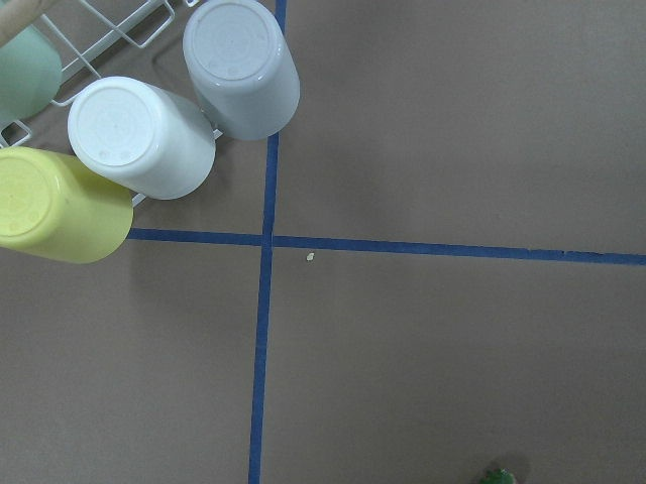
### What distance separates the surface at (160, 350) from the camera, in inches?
16.1 inches.

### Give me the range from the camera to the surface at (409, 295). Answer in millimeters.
414 millimeters.

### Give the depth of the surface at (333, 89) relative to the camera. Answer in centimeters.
42.2 centimeters.

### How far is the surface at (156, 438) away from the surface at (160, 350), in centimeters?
7.5 centimeters.

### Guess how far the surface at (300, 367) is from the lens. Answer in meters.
0.410 meters.

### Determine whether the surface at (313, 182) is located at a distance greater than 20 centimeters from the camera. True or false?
True.

